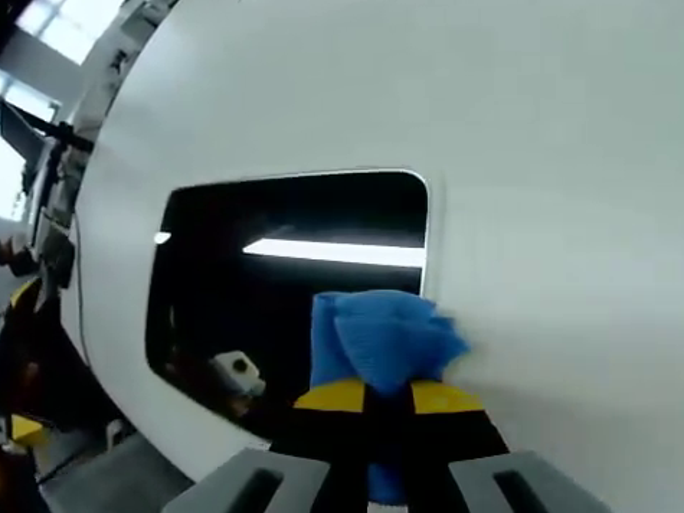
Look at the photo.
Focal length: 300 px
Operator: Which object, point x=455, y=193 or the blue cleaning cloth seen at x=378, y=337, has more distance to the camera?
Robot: When point x=455, y=193 and the blue cleaning cloth seen at x=378, y=337 are compared by camera distance, the farther is point x=455, y=193.
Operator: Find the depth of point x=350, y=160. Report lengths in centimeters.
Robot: In camera coordinates, point x=350, y=160 has a depth of 16.6 cm.
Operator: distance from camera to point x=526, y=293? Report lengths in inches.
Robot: Point x=526, y=293 lies at roughly 4.5 in from the camera.
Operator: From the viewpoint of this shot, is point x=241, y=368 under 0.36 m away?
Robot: yes
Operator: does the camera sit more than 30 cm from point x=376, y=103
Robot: no
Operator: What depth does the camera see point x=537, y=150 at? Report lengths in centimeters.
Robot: In camera coordinates, point x=537, y=150 has a depth of 12.1 cm.
